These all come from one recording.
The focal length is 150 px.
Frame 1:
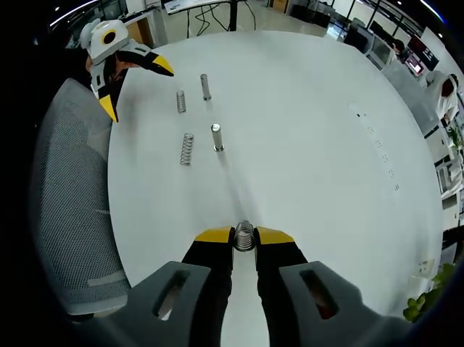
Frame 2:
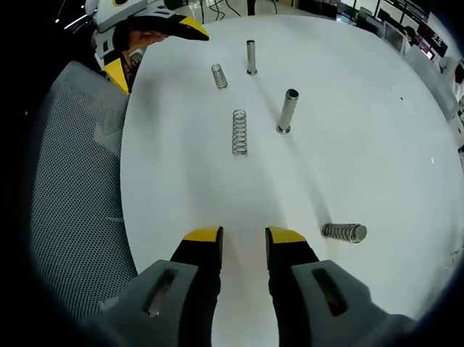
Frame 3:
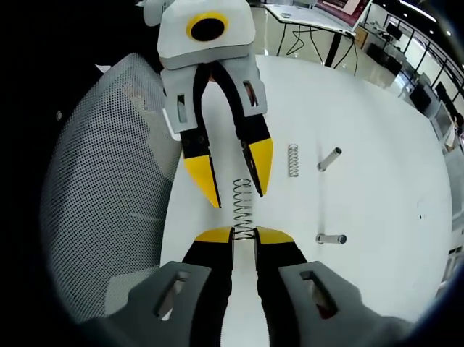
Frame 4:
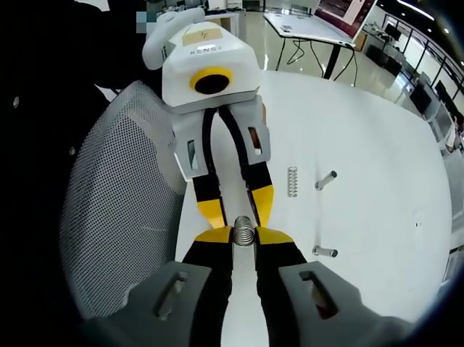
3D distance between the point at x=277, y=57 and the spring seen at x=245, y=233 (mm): 981
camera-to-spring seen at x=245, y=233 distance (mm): 114
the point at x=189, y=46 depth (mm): 66
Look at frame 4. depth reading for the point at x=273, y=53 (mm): 730
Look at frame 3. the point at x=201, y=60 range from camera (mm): 102
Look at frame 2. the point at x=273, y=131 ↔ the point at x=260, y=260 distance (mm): 142
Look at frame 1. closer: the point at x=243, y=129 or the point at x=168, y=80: point at x=243, y=129
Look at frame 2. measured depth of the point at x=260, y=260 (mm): 124
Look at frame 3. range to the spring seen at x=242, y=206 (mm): 208
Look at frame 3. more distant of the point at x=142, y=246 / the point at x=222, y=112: point at x=222, y=112
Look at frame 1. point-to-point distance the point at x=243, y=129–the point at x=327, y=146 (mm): 164
